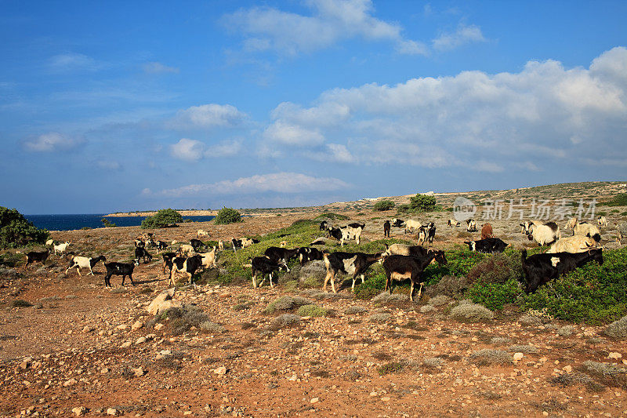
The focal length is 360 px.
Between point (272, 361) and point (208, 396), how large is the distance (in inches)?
72.8

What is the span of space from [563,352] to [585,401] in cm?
206

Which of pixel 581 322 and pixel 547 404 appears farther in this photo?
pixel 581 322

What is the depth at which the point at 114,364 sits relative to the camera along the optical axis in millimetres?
8531

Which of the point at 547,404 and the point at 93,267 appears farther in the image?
the point at 93,267

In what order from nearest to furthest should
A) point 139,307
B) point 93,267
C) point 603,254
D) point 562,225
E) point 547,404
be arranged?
point 547,404, point 603,254, point 139,307, point 93,267, point 562,225

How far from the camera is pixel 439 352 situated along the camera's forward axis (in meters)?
8.24

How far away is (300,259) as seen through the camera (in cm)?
1797

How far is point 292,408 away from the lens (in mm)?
6312

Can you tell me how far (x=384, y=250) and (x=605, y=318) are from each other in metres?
10.7

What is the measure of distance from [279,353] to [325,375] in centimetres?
177

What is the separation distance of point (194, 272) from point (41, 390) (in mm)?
10841

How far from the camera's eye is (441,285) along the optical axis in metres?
12.4

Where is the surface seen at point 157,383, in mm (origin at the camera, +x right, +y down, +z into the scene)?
(-3195, 3574, 7453)

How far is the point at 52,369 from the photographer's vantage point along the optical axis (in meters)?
8.23

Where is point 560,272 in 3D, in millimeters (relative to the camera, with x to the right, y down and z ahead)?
(7474, 1919, 10969)

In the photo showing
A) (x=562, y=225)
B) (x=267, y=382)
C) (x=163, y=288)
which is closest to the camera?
(x=267, y=382)

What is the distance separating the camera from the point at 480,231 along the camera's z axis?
101ft

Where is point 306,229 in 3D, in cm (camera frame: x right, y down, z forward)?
(-60, 185, 3294)

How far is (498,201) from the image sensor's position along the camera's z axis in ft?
222

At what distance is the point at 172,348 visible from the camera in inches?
370

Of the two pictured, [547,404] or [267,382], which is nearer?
[547,404]

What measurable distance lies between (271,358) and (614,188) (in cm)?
9088
